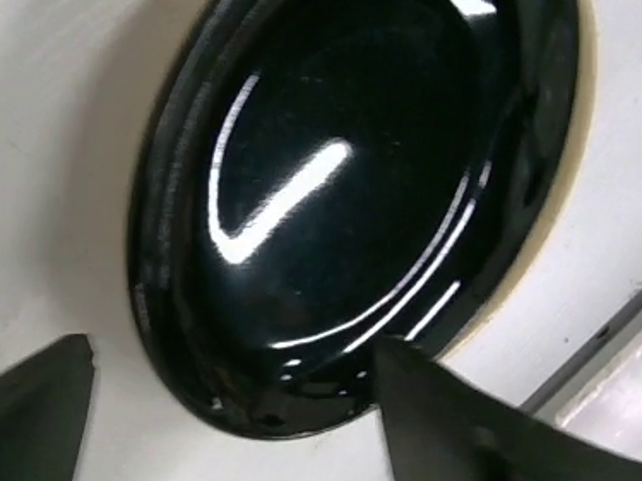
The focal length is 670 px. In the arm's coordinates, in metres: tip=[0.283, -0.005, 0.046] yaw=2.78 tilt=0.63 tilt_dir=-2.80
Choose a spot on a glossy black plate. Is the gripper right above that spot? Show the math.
Glossy black plate: pixel (356, 142)
Where the gripper would land: (192, 308)
Offset right in the picture ≈ 0.052 m
Offset up in the picture ≈ 0.032 m
Picture right, in the arm's axes = (cos(yaw), sin(yaw)) = (cos(2.78), sin(2.78)) = (-0.935, 0.354)
Picture up, in the arm's axes = (-sin(yaw), cos(yaw)) = (-0.354, -0.935)
Move = offset right × picture right + offset up × picture up = 0.052 × (-0.935, 0.354) + 0.032 × (-0.354, -0.935) = (-0.060, -0.012) m
New position = tip + move = (0.283, -0.005) + (-0.060, -0.012) = (0.223, -0.017) m
Distance to move = √((-0.060)² + (-0.012)²) = 0.061 m
Lined up (within 0.02 m)? 0.061 ≥ 0.02, so no
